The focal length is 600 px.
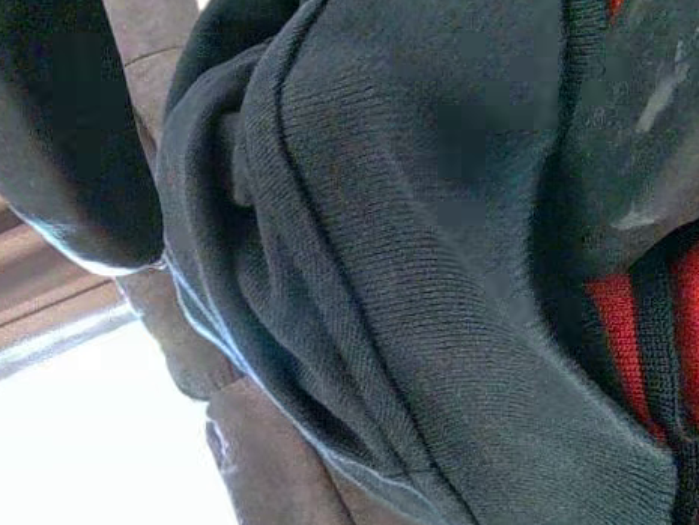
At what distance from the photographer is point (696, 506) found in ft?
0.299

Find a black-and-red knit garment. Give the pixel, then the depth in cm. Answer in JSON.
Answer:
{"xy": [462, 236], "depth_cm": 9.7}

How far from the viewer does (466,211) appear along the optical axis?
0.096 m

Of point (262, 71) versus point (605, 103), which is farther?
point (262, 71)

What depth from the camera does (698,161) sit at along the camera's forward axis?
6.4 centimetres

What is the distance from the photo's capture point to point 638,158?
72 mm

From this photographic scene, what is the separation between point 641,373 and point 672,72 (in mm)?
49

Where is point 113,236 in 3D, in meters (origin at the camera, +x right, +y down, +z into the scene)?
(-0.035, -0.004, 0.088)

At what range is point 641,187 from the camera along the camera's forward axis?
0.073 meters

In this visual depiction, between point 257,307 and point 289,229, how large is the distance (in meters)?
0.019

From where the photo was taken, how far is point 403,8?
0.336 ft

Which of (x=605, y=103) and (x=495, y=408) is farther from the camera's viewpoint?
(x=495, y=408)

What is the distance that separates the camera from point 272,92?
102 mm

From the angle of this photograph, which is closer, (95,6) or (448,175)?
(95,6)

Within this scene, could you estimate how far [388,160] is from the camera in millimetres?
99

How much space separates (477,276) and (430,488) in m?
0.044

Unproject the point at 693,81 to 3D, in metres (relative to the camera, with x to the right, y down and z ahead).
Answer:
(0.035, -0.018, 0.062)

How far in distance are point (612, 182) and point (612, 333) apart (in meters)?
0.027
